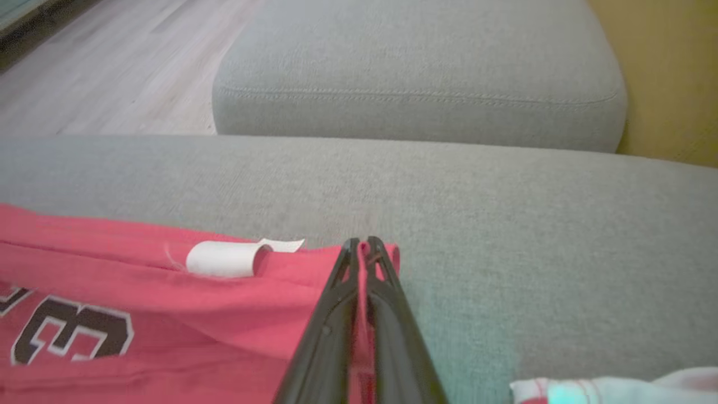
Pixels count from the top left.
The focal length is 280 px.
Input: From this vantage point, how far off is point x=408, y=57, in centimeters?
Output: 32.1 centimeters.
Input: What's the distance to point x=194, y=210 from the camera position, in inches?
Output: 7.9 inches.
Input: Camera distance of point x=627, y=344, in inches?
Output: 5.1 inches.
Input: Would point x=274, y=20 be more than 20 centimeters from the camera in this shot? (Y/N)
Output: Y.
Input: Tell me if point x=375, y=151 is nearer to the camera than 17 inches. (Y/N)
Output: Y.
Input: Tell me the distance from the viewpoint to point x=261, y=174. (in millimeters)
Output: 222 millimeters.
